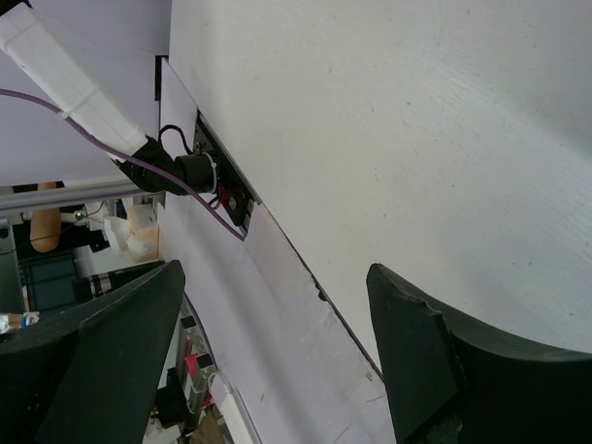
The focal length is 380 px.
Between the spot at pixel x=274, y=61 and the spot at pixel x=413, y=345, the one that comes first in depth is the spot at pixel x=413, y=345.
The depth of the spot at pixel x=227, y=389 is 77.8 cm.
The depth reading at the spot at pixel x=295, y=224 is 45.5 cm.
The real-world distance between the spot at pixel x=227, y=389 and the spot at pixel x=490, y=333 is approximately 78.9 cm.
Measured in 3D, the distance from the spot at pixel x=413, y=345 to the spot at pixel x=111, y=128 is 49.6 cm.
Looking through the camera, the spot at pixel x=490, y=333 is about 8.2 cm away.
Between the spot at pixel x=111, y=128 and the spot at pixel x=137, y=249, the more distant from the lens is the spot at pixel x=137, y=249.
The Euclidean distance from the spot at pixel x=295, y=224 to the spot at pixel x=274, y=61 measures 18.8 cm.
